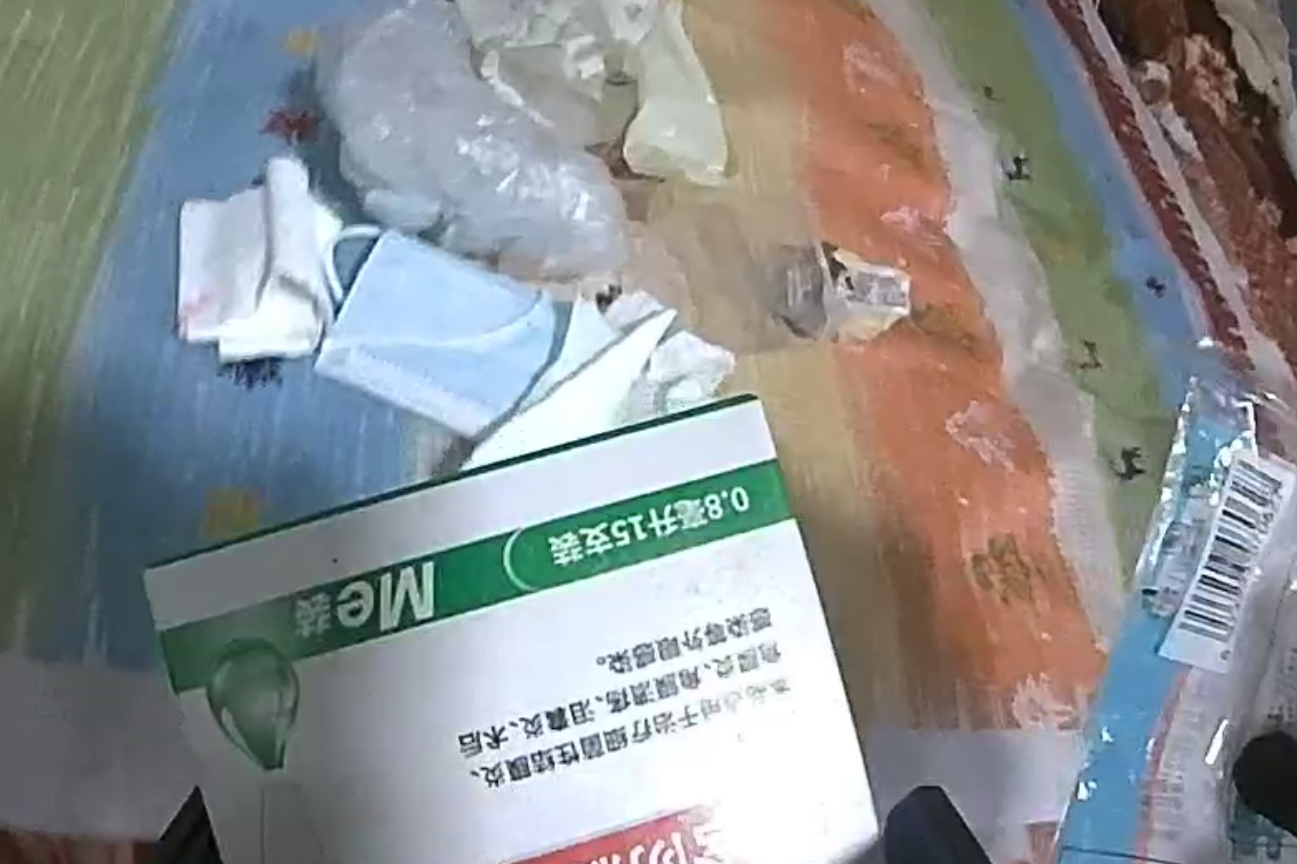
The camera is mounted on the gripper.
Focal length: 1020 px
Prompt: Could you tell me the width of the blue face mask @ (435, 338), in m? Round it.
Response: Close to 0.07 m.

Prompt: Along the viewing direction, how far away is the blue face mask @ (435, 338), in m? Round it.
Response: Approximately 0.35 m.

